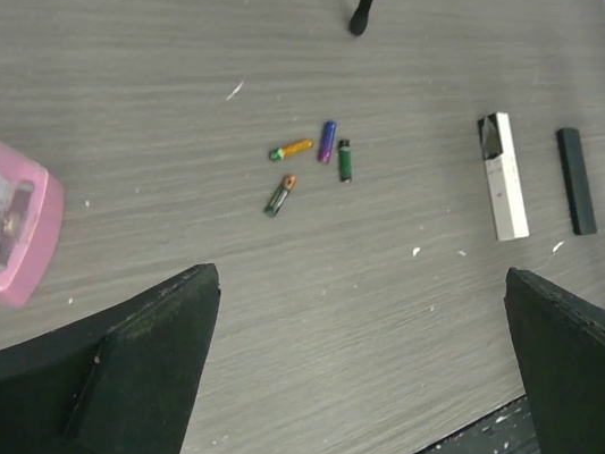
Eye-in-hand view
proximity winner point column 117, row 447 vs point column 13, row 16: point column 117, row 447
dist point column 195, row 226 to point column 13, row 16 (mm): 208
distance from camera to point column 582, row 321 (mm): 90
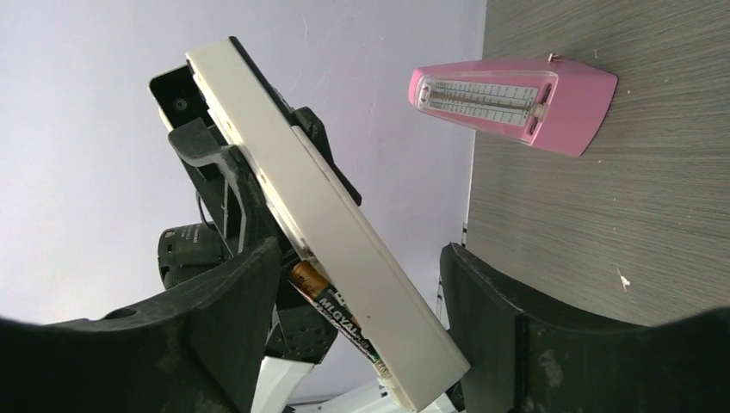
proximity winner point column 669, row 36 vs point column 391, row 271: point column 391, row 271
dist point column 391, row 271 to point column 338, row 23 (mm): 625
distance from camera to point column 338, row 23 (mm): 639
